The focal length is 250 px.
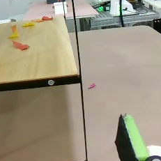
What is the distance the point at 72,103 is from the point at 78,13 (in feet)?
5.020

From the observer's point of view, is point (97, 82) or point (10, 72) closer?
point (10, 72)

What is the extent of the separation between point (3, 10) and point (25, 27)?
305.2cm

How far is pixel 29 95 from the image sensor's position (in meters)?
0.620

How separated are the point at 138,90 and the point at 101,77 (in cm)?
12.0

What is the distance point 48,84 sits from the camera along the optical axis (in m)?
0.320

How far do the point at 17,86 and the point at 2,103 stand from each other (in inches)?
11.69

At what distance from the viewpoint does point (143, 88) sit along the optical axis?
594 millimetres

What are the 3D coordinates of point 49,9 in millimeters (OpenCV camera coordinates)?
(-265, -636, 2179)

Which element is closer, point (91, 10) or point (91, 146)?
point (91, 146)

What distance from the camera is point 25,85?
31.8 cm

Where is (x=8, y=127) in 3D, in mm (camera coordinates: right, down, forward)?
(-146, 100, 497)

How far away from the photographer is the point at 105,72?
2.315ft

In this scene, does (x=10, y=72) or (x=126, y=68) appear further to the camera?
(x=126, y=68)

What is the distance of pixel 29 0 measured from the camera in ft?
11.070

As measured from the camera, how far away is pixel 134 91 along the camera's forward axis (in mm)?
589

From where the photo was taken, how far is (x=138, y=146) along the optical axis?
0.116 metres
